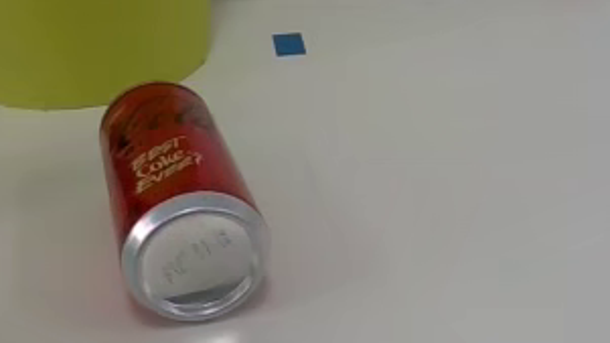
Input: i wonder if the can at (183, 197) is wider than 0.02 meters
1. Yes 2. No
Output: 1
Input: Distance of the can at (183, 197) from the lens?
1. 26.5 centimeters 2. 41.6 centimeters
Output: 1
